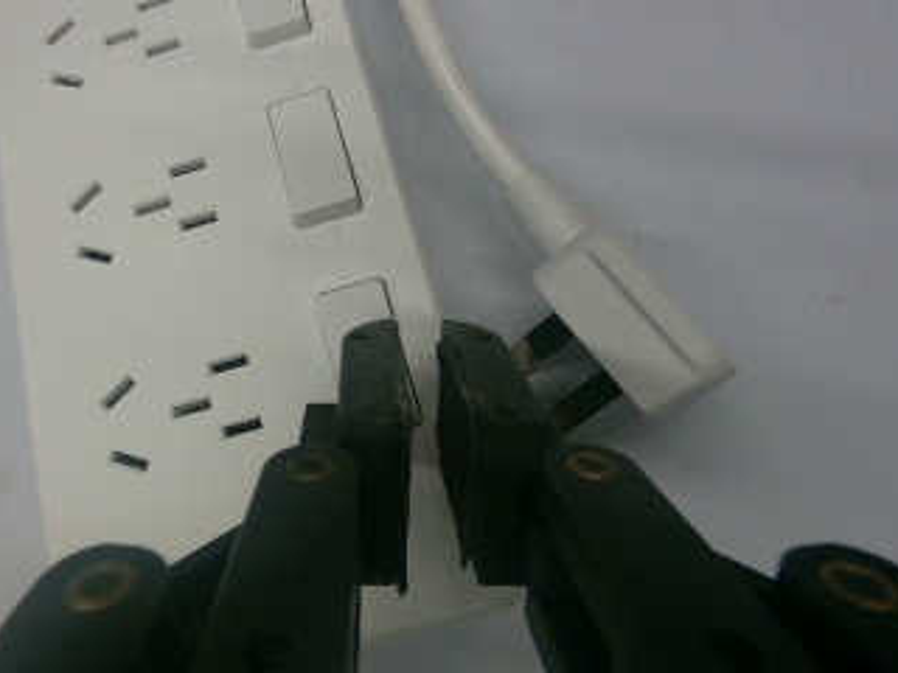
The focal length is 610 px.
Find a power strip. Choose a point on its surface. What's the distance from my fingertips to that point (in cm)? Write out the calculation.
Where the fingertips would meet: pixel (412, 371), depth ~ 11.2 cm
Power strip: pixel (209, 222), depth ~ 12.7 cm
Forward = object depth - fingertip depth = 12.7 - 11.2 = 1.5 cm
Right of the fingertips ~ -4.1 cm
Down from the fingertips ~ -3.0 cm
Total distance = sqrt(forward**2 + right**2 + down**2) = sqrt(1.5**2 + (-4.1)**2 + (-3.0)**2) = 5.3 cm
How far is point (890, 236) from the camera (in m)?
0.133
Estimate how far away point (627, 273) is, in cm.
10.2
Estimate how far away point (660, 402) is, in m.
0.102
